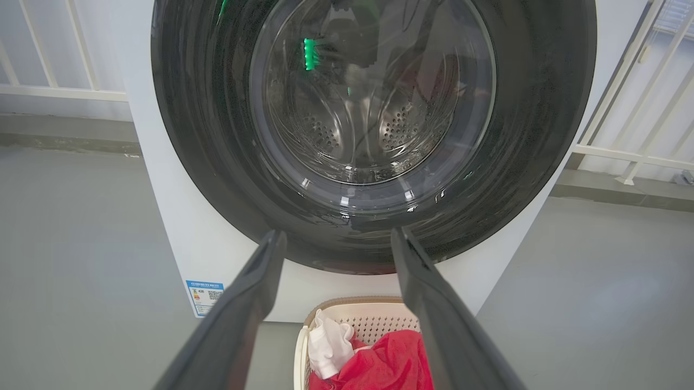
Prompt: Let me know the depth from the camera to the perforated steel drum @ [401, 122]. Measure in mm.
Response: 362 mm

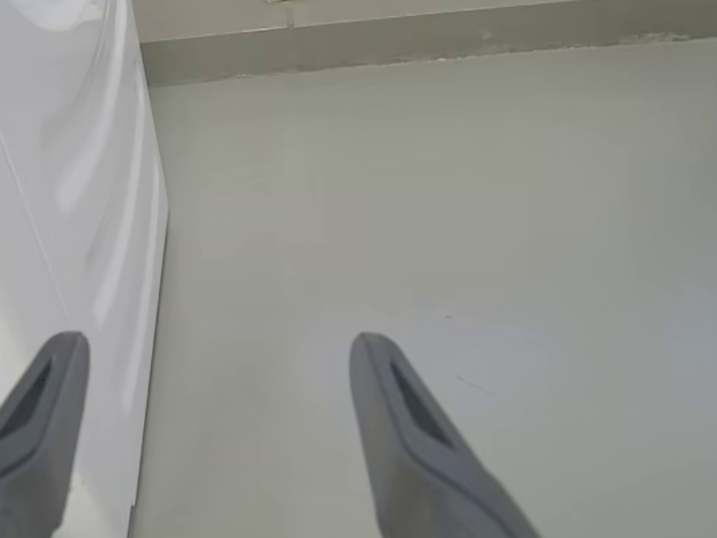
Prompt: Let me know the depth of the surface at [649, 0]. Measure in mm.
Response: 1025 mm

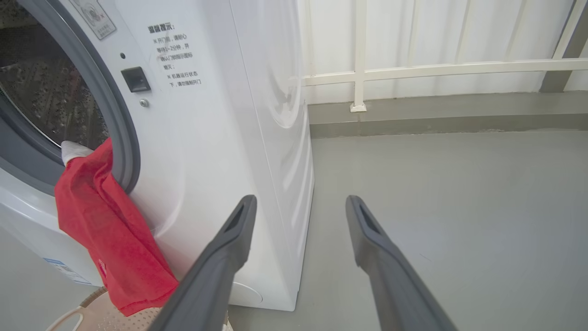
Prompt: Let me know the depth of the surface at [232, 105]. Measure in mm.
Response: 191 mm

